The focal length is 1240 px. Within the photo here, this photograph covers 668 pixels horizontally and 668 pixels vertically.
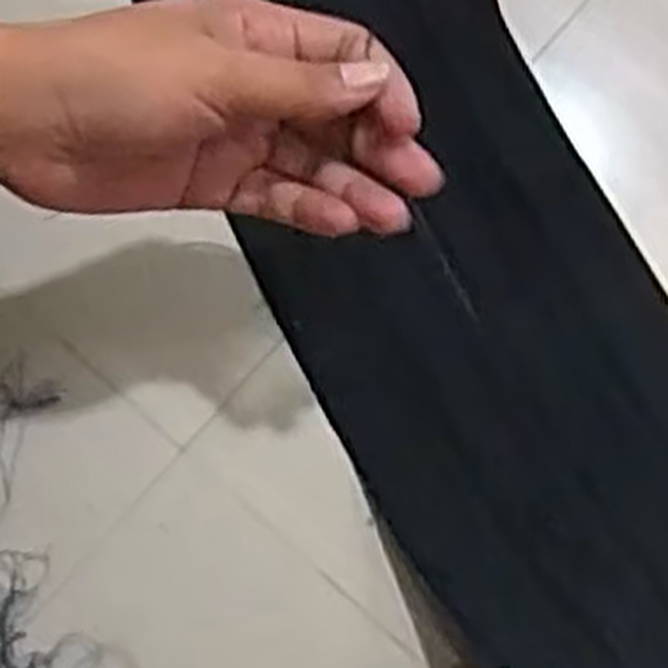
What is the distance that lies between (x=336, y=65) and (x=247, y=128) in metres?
0.046

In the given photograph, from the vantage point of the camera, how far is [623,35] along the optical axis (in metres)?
0.624

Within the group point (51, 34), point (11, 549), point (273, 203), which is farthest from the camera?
point (11, 549)

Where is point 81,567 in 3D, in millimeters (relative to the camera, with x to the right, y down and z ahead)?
(-113, 104, 572)

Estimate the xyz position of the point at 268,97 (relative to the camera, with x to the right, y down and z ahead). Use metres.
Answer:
(-0.023, -0.084, 0.433)

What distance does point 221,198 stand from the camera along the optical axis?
1.570 feet

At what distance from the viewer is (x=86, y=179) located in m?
0.446

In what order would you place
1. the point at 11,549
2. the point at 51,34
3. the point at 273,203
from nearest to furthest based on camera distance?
1. the point at 51,34
2. the point at 273,203
3. the point at 11,549

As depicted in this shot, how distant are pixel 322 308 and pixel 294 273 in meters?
0.021

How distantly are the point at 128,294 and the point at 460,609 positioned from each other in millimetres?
212

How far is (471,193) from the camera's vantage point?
0.597 m

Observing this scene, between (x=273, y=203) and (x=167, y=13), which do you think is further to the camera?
(x=273, y=203)

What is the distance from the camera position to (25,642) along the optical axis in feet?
1.845

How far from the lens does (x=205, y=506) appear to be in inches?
22.94

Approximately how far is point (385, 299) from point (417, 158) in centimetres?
14.1

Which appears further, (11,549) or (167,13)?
(11,549)

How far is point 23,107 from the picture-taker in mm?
417

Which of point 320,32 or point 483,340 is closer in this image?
point 320,32

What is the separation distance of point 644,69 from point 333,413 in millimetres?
235

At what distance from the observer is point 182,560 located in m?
0.577

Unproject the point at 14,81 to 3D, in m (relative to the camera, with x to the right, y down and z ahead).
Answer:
(-0.107, -0.085, 0.414)

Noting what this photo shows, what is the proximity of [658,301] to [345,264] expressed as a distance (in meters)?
0.148

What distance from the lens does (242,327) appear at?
0.598 meters
